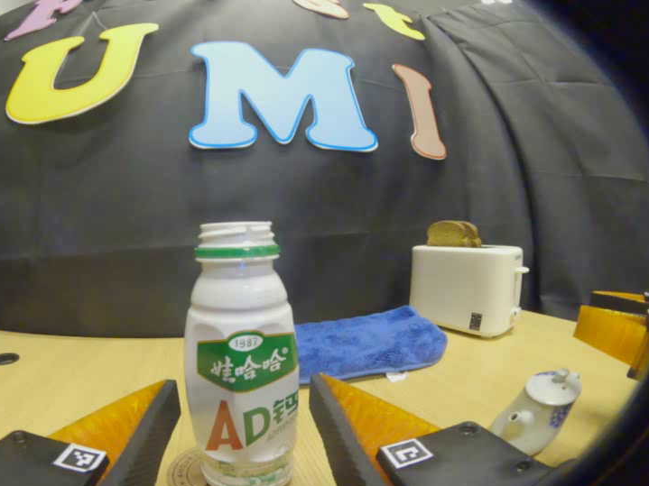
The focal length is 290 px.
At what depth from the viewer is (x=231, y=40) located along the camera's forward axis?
0.406 metres

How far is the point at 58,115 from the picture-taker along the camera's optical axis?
0.307 m

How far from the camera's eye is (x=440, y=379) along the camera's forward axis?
0.964 ft

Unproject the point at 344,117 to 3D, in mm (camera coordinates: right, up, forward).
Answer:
(52, 263, 497)

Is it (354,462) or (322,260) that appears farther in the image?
(322,260)

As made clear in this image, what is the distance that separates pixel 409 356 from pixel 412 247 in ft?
0.971

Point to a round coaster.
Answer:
[190, 480]

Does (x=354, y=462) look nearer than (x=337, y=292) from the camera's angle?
Yes

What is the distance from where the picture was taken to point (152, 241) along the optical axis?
0.400m

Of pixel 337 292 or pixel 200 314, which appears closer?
pixel 200 314

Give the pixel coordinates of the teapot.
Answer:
(538, 410)

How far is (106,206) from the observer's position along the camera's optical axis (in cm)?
36.4

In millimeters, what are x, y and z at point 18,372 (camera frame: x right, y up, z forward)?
(-382, -200, 174)

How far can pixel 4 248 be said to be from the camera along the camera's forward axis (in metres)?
0.282

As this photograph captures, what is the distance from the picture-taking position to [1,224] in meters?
0.275

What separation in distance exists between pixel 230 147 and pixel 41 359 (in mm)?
490

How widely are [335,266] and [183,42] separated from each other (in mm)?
571

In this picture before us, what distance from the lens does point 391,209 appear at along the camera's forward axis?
563mm

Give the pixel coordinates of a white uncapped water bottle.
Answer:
[242, 369]

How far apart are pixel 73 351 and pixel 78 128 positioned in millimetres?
440
